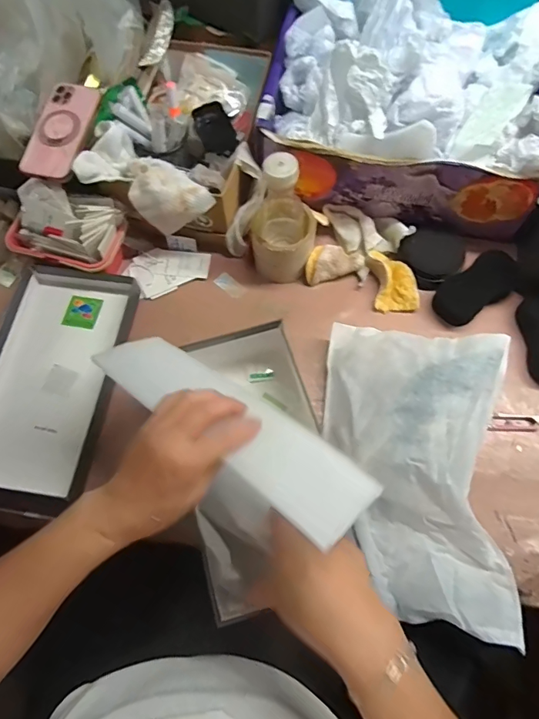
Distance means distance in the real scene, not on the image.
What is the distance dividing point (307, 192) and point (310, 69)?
0.158 m

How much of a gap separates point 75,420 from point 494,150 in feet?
2.201

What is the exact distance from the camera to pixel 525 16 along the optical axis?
577 mm

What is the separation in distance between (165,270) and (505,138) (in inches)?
19.82

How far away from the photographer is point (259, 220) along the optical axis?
0.607 m

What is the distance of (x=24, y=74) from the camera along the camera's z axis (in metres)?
0.564

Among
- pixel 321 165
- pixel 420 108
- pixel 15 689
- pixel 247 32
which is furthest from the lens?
pixel 247 32

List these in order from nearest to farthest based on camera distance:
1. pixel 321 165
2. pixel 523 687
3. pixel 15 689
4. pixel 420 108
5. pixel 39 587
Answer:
pixel 39 587 → pixel 15 689 → pixel 420 108 → pixel 321 165 → pixel 523 687

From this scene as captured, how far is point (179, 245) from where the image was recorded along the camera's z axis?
0.661 meters

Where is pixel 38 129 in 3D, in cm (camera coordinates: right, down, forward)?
(-31.9, -31.8, 59.8)

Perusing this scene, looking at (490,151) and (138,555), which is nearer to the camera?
(138,555)

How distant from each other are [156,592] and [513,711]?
882 millimetres

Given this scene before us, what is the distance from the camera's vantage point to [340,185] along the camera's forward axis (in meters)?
0.614

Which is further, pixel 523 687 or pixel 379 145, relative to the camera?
pixel 523 687

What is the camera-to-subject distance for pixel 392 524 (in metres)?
0.498

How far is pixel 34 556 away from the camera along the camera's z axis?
0.328m

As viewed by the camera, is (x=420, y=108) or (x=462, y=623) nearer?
(x=462, y=623)

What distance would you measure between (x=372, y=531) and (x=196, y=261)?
446 millimetres

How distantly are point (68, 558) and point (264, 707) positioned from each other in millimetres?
263

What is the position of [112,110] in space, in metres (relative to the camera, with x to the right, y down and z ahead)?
(-0.214, -0.341, 0.592)

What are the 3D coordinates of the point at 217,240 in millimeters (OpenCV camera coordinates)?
(-79, -180, 655)

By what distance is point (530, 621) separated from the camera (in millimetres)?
903

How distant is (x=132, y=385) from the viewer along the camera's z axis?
47.2 centimetres
